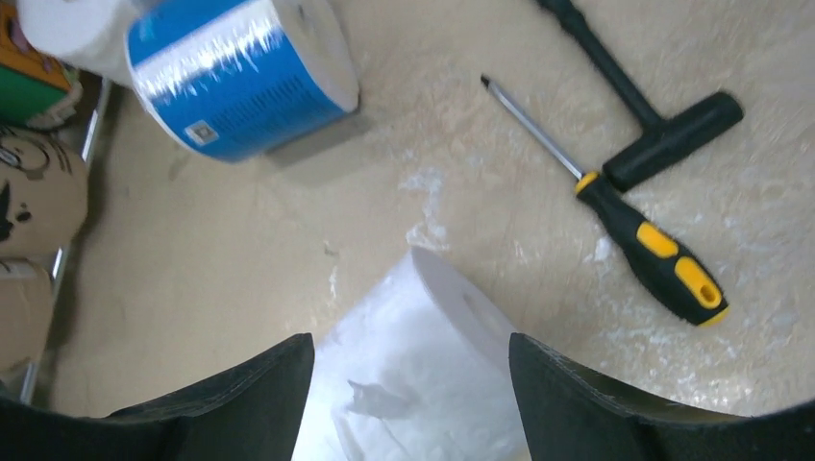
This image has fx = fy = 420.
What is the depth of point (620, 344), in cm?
24.9
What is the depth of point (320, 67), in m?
0.244
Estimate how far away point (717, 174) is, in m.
0.238
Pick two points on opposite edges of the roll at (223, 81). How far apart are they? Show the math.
Physical size ≈ 13.9 cm
Endpoints: (133, 81), (357, 81)
Size in pixels = 357 − 133 = 224 px
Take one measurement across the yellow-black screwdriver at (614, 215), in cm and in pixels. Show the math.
Physical size ≈ 19.5 cm
Endpoints: (484, 86), (719, 320)
Size in pixels = √((719 − 484)² + (320 − 86)²) = 332 px
